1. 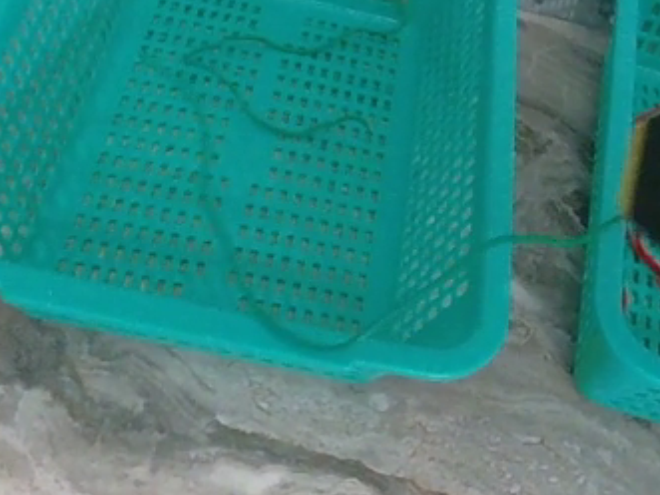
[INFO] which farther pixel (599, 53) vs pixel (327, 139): Pixel (599, 53).
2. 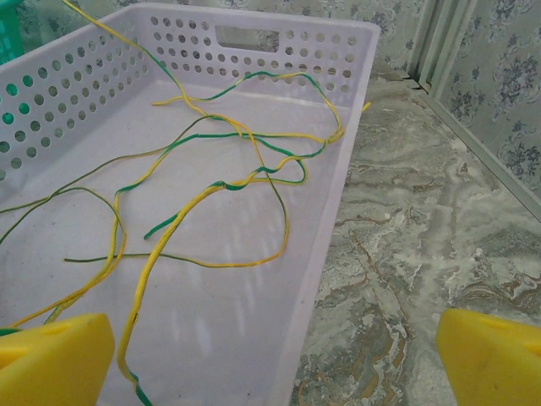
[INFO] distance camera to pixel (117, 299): 19.2 centimetres.
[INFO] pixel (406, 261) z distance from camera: 21.5 centimetres.
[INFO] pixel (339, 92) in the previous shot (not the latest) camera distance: 51.9 centimetres.
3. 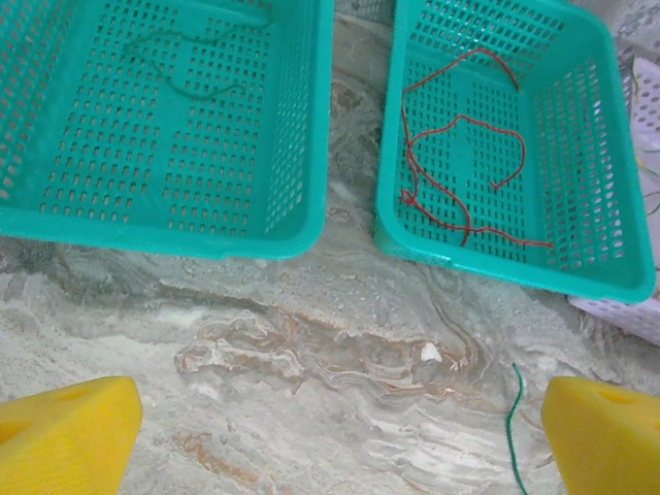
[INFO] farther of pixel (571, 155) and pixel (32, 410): Pixel (571, 155).
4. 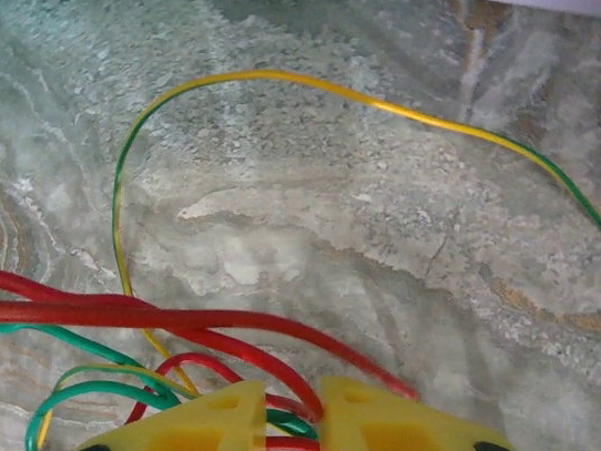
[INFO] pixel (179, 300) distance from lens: 12.2 centimetres.
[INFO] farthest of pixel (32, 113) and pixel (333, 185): Pixel (32, 113).
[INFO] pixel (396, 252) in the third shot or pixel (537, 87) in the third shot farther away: Pixel (537, 87) in the third shot.
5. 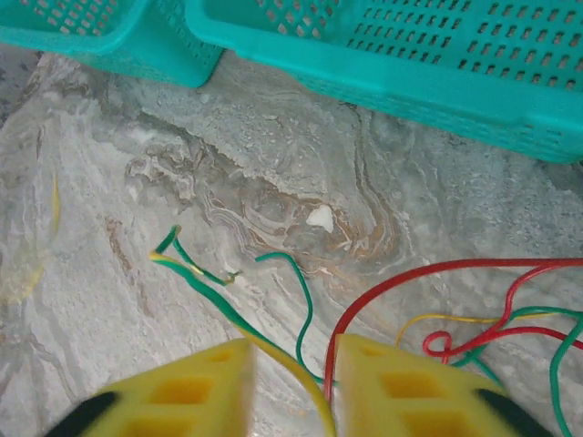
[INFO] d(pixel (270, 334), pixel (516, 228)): 16.6 centimetres.
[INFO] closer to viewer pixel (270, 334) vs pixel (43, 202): Pixel (270, 334).
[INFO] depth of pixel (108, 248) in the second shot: 21.8 centimetres.
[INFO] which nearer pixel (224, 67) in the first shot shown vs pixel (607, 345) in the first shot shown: Pixel (607, 345) in the first shot shown.
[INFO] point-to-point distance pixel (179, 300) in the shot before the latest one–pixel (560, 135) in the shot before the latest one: 10.6 centimetres.
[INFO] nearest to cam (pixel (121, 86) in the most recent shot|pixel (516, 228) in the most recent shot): Pixel (516, 228) in the most recent shot.
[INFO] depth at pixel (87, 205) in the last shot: 37.1 centimetres.
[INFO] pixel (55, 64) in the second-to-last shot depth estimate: 13.3 centimetres.
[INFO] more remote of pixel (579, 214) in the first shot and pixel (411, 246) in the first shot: Pixel (579, 214) in the first shot.
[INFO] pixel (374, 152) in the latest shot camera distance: 25.1 centimetres.
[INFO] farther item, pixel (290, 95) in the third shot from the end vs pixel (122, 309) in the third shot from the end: Pixel (290, 95) in the third shot from the end.
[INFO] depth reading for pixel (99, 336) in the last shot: 31.1 centimetres.
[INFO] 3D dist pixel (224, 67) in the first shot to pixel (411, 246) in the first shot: 18.4 centimetres.
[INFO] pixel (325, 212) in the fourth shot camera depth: 11.3 centimetres.
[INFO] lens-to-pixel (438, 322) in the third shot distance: 39.4 centimetres.
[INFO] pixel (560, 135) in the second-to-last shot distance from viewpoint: 10.1 centimetres.
